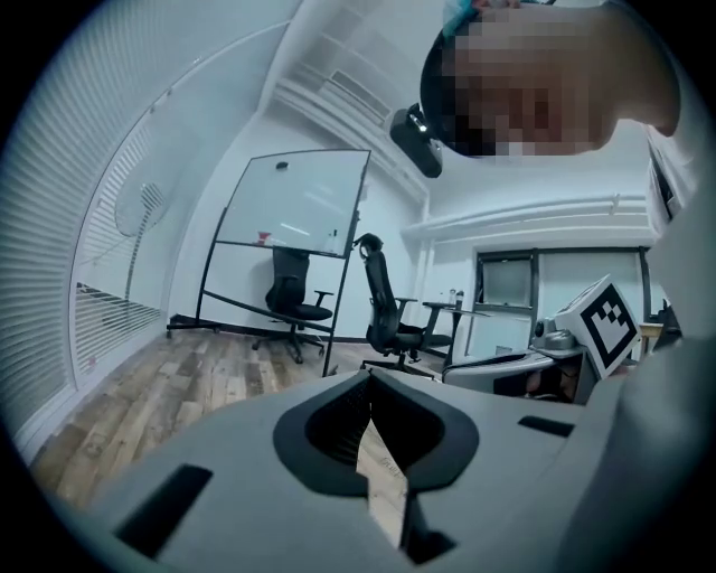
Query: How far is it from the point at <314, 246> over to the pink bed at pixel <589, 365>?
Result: pink bed not found
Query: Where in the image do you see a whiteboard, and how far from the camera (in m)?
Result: <295, 206>, 1.06m
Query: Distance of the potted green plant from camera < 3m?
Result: not in view
